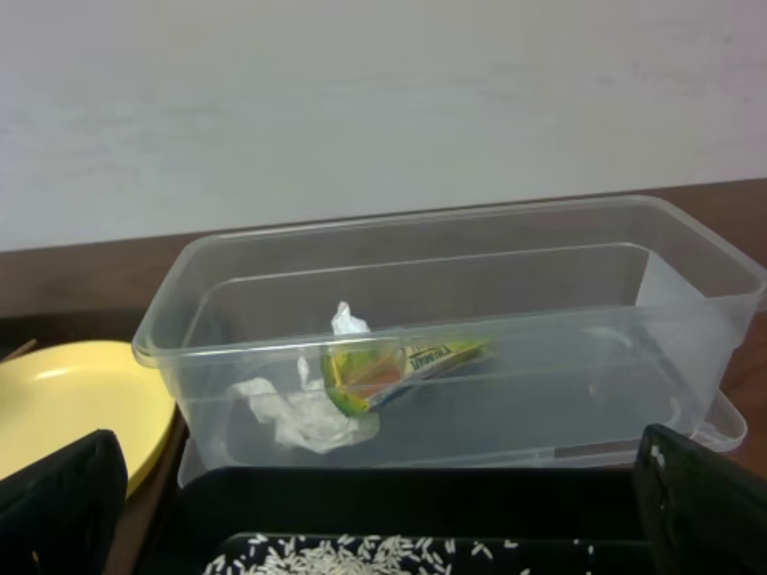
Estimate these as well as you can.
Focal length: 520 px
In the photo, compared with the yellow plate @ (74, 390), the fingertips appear lower.
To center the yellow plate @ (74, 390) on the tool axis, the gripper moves 220 mm to the left and 158 mm down.
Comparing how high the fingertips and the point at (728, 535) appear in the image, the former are higher.
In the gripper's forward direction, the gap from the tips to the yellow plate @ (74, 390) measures 241 mm.
